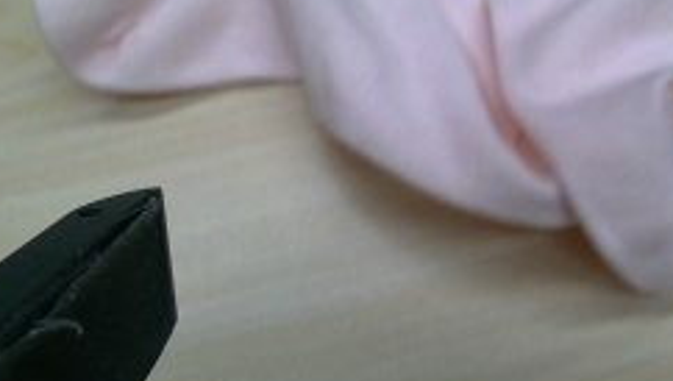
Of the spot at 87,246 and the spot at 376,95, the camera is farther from the spot at 376,95.
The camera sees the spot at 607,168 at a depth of 5 in.
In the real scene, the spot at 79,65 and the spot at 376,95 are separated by 3 in, point to point.
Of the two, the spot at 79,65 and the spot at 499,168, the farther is the spot at 79,65.
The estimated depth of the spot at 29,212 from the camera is 7 in.
